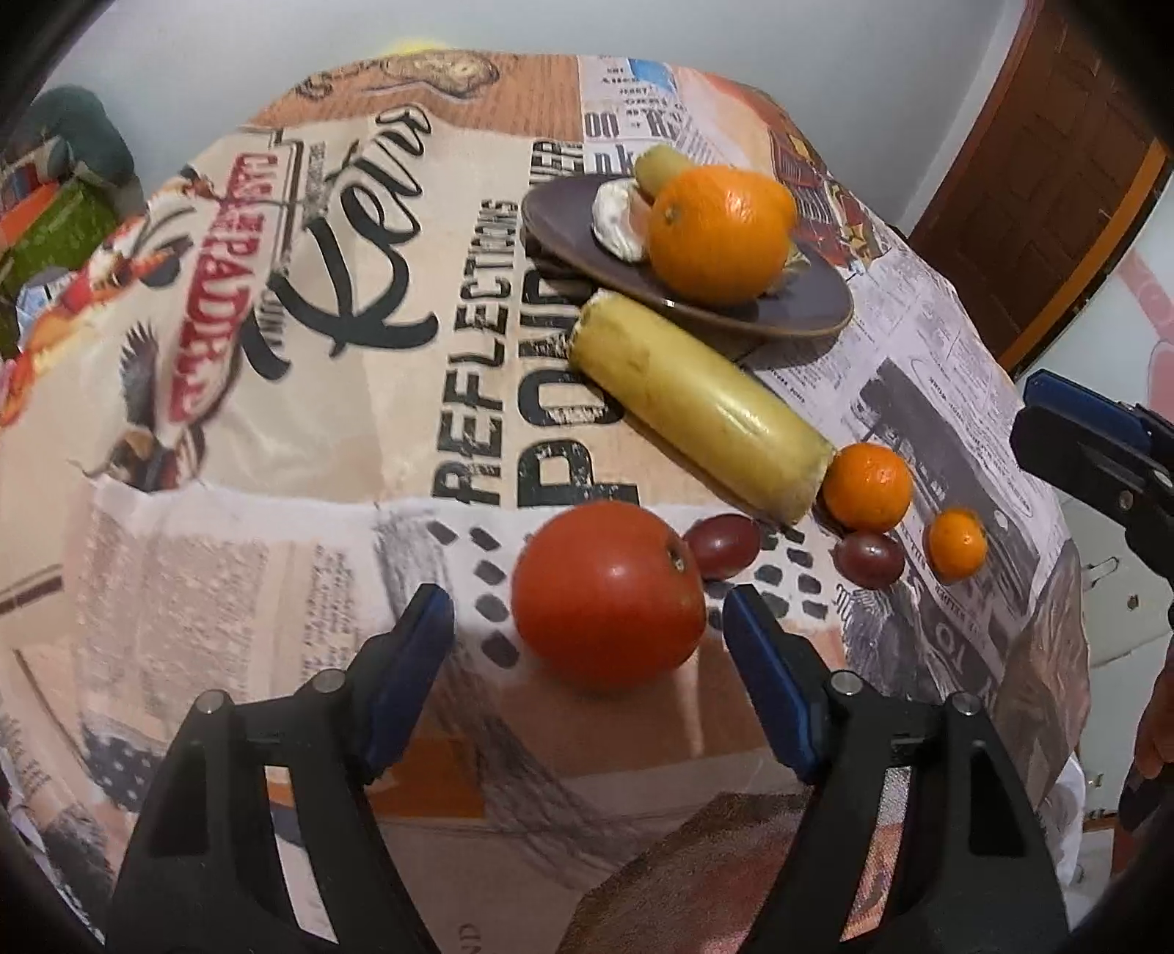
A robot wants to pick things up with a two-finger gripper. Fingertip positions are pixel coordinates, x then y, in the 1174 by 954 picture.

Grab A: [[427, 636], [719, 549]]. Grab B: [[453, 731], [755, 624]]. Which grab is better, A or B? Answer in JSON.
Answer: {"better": "A", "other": "slips"}

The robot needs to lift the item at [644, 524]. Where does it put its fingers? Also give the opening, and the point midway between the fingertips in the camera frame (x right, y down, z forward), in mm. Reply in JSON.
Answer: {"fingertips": [[484, 558], [718, 670]], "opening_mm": 72, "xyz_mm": [3, 39, 117]}

